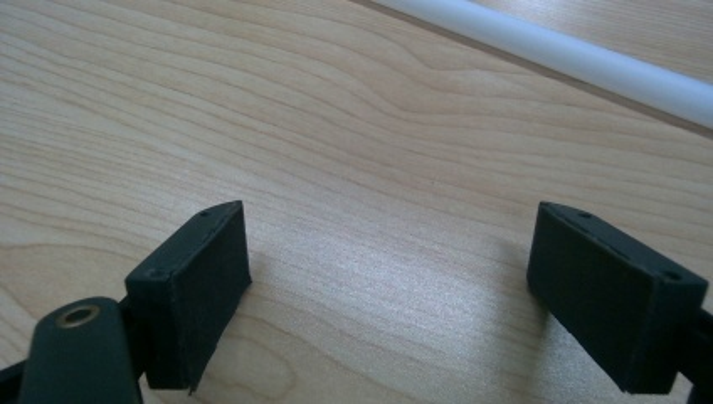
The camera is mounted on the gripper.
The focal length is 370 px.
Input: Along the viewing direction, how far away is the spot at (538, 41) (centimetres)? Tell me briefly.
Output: Maybe 14.6 centimeters.
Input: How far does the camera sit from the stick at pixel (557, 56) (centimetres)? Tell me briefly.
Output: Roughly 14.4 centimeters.
